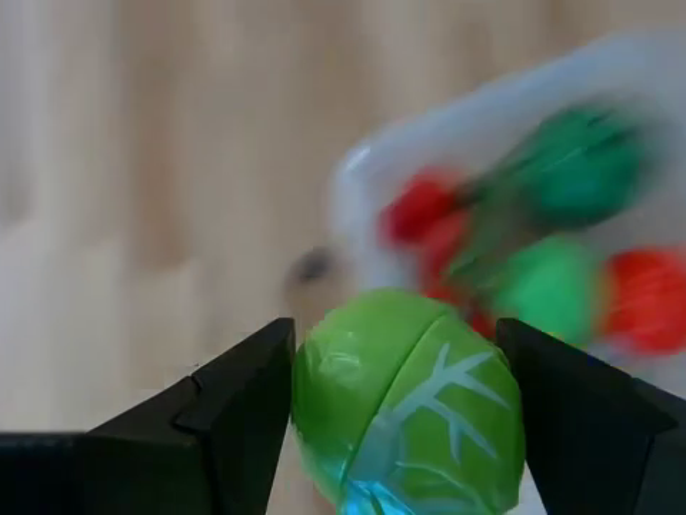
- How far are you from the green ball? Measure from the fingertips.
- 2.8 centimeters
